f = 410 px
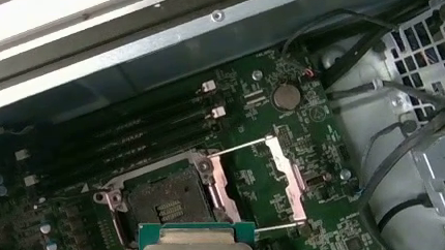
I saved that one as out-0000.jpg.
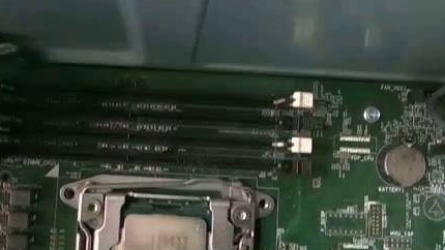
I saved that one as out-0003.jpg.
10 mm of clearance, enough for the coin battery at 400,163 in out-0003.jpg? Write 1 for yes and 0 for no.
0
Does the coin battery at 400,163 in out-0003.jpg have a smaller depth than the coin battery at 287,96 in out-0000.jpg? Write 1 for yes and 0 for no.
1
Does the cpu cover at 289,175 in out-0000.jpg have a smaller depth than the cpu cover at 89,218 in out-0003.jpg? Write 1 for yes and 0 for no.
0
